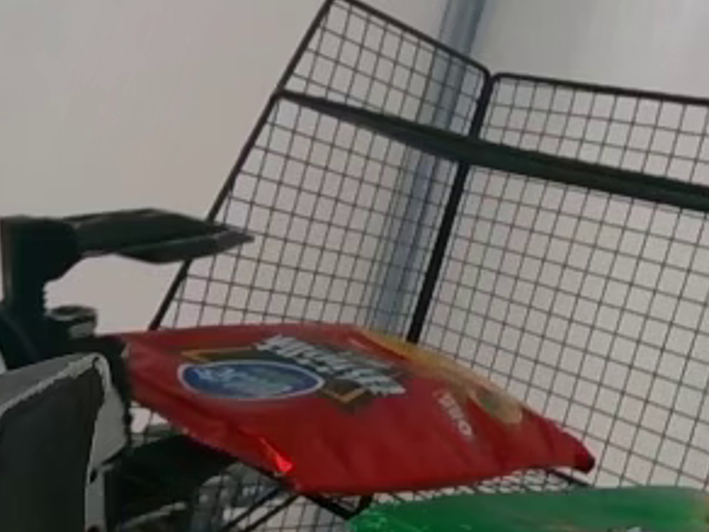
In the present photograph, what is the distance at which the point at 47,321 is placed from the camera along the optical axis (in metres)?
0.311

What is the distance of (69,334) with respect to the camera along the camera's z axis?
31.3 cm

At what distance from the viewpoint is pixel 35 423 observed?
3.25 inches

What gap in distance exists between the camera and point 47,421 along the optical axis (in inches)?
3.36

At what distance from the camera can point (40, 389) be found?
0.084 meters
